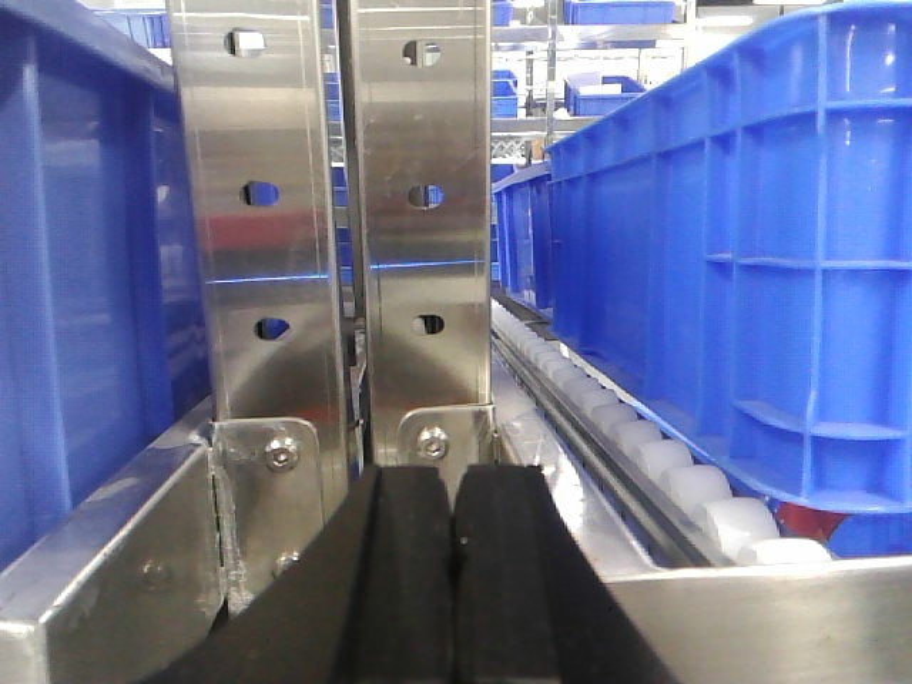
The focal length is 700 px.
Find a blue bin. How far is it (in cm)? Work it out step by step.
Location: (733, 217)
Opposite edges: (731, 46), (731, 472)
Size in the image = 472 - 46 = 426 px
Physical size ≈ 16.4 cm
Depth = focal length × physical size / size in the image = 700 × 16.4 / 426 = 26.9 cm
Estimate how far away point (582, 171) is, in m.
0.478
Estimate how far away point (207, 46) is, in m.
0.230
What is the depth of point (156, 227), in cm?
29.2
